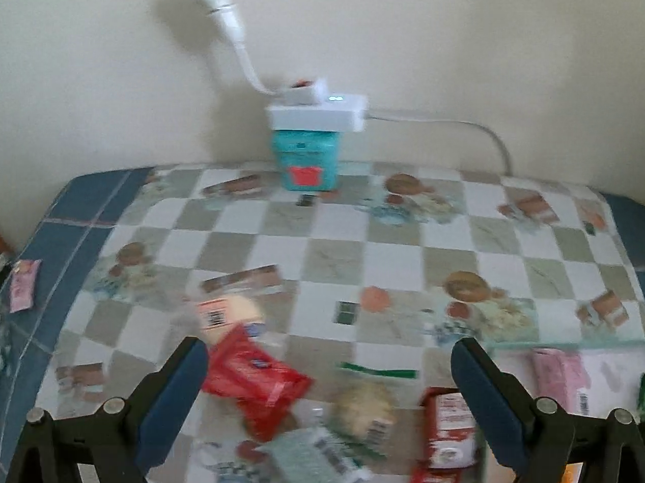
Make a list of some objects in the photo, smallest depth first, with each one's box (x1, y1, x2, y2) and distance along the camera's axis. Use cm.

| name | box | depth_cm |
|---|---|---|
| pink snack package | [531, 348, 591, 415] | 20.7 |
| red snack package | [420, 387, 476, 469] | 21.0 |
| red snack package | [202, 325, 313, 408] | 23.5 |
| white lamp socket | [209, 5, 245, 45] | 26.5 |
| white power strip | [265, 94, 368, 132] | 32.7 |
| teal box | [272, 130, 340, 192] | 37.2 |

